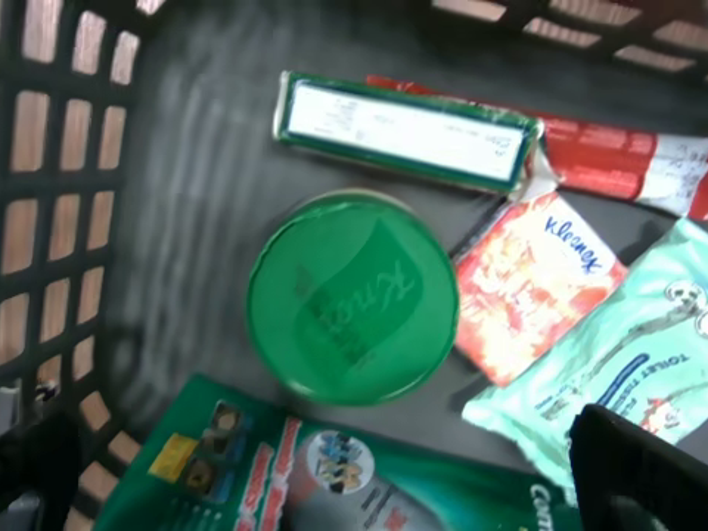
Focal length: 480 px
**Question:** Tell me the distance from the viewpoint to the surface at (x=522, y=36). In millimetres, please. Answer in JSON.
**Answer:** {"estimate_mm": 194}

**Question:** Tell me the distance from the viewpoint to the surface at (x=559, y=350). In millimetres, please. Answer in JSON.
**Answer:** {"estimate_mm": 212}

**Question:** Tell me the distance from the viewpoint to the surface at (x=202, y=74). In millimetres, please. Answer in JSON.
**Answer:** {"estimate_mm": 209}

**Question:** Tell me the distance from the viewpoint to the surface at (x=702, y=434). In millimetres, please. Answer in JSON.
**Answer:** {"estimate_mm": 248}

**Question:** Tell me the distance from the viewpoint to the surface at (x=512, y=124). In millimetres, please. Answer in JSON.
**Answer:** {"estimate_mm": 170}

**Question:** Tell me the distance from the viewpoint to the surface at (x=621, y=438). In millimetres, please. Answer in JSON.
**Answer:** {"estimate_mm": 81}

